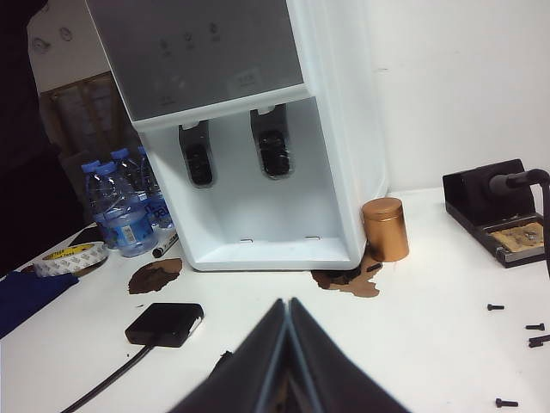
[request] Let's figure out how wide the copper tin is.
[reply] The estimated width of the copper tin is 4.4 cm.
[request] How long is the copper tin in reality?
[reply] The physical length of the copper tin comes to roughly 7.6 cm.
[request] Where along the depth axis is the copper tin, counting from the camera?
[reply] Looking through the camera, the copper tin is about 44.7 cm away.
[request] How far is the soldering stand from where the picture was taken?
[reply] The soldering stand sits 45.4 cm from the camera.
